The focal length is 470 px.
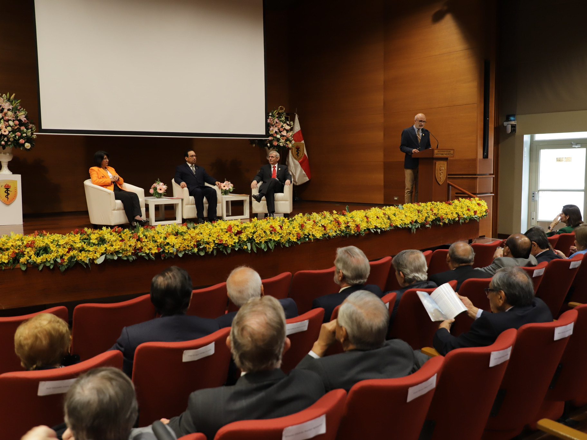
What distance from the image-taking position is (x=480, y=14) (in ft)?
25.5

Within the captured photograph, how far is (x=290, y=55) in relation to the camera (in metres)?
10.4

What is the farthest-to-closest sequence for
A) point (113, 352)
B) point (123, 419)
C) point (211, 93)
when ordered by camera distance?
point (211, 93) > point (113, 352) > point (123, 419)

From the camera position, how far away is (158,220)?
621 centimetres

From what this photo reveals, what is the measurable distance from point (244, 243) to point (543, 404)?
2.65 m

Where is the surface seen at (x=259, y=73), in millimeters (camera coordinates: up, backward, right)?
(2376, -7647, -551)

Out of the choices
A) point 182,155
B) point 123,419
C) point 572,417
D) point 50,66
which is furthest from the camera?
point 182,155

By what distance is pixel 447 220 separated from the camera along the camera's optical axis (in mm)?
6213

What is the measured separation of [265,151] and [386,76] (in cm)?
275

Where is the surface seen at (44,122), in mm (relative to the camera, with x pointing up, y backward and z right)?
(1231, -5913, -3124)

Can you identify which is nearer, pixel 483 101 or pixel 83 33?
pixel 83 33

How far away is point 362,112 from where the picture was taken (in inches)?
368

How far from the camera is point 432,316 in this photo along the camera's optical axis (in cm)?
211

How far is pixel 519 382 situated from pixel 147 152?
7405 millimetres

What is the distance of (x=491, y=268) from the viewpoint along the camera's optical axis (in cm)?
320

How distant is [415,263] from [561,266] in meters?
1.20

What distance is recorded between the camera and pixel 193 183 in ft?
20.7

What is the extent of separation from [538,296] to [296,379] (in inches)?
102

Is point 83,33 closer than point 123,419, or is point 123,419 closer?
point 123,419

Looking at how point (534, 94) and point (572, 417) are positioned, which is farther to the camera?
point (534, 94)

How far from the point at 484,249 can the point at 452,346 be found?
2.53 m

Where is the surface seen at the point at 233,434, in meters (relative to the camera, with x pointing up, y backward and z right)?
(-0.51, -1.13, -0.14)

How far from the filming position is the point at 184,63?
6.86m
